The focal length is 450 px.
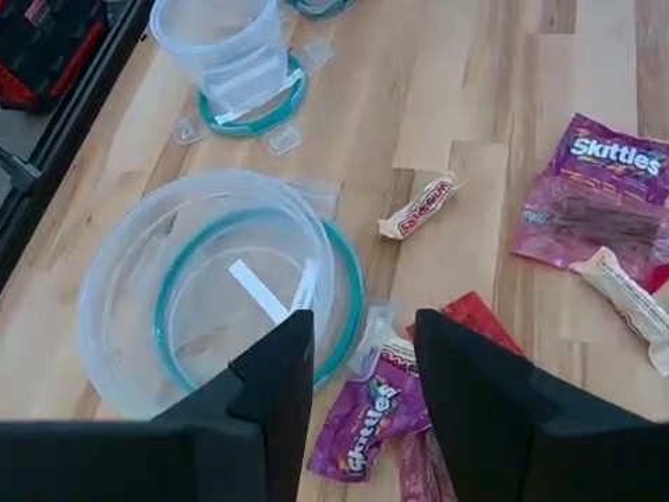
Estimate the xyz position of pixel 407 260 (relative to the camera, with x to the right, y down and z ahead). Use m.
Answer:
(0.055, 0.007, 0.341)

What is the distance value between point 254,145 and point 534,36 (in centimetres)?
27.5

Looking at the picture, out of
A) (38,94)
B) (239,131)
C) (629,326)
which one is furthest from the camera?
(38,94)

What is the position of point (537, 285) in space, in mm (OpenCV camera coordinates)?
(142, 24, 318)

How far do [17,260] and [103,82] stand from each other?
20.6 cm

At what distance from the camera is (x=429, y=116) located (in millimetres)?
395

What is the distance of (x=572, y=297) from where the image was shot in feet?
1.016

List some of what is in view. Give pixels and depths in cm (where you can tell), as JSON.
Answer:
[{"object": "round clear bowl", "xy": [144, 279]}, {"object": "pale wrapped bar", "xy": [633, 301], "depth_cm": 28.6}]

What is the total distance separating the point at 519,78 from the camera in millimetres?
395

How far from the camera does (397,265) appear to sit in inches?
13.43

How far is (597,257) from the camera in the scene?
304 millimetres

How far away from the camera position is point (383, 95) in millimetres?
414

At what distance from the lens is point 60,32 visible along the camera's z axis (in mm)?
1604

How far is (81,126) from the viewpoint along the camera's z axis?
1.508ft

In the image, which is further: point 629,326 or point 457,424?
point 629,326

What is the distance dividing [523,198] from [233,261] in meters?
0.233

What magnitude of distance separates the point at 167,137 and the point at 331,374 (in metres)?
0.286

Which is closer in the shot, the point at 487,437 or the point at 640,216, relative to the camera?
the point at 487,437
